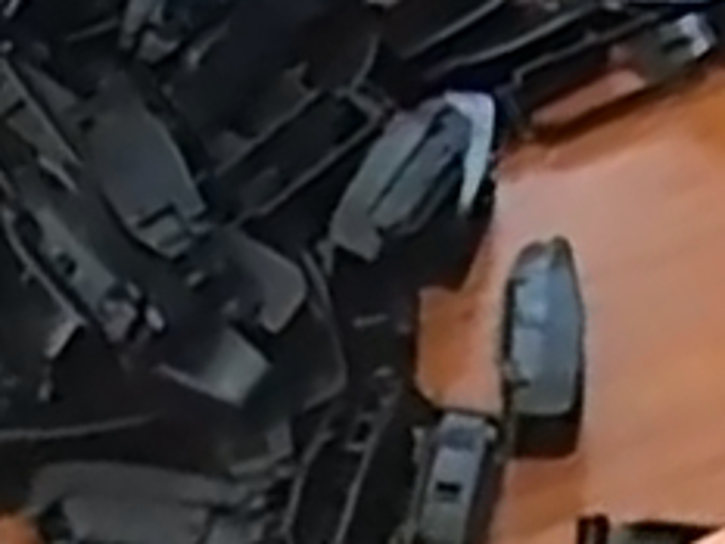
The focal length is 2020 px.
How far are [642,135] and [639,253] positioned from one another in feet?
0.140

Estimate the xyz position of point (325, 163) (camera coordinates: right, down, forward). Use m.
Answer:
(-0.009, -0.025, 0.463)

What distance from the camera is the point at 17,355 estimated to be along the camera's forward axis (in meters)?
0.432

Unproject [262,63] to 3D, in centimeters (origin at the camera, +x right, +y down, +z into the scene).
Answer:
(-2.4, -5.1, 49.0)

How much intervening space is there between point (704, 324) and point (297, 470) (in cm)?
10.2

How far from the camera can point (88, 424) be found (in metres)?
0.412

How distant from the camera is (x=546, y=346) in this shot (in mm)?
431

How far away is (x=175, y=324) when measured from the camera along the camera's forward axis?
1.367 feet

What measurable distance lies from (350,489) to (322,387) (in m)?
0.027

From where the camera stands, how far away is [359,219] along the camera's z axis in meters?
0.434

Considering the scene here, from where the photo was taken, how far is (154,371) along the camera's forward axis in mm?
412

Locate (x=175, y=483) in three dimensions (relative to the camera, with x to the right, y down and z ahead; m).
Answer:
(-0.038, 0.043, 0.410)

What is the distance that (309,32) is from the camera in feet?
1.663

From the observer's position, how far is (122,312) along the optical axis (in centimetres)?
41.0

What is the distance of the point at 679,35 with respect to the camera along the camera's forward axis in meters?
0.496
